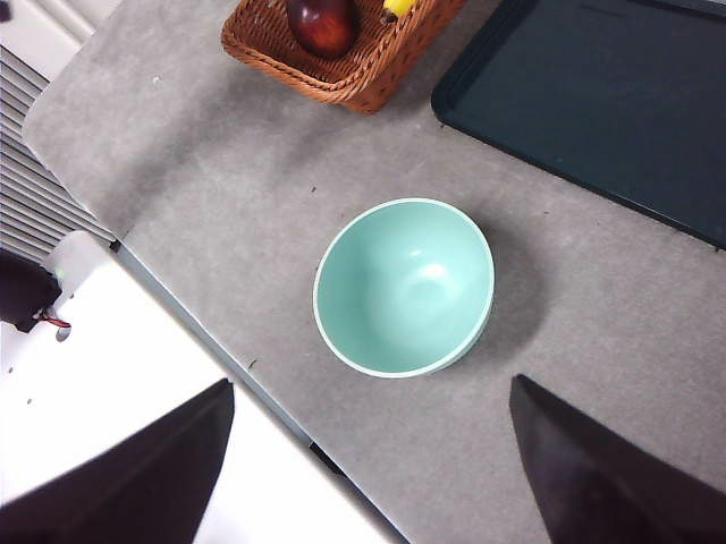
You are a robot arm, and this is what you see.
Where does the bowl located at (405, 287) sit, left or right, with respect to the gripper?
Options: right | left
right
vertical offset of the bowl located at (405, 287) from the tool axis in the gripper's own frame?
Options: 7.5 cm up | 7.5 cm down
7.5 cm down
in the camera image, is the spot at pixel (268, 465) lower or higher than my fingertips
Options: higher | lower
lower
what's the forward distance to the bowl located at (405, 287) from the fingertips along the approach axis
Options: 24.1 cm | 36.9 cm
24.1 cm
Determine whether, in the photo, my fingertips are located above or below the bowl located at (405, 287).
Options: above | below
below
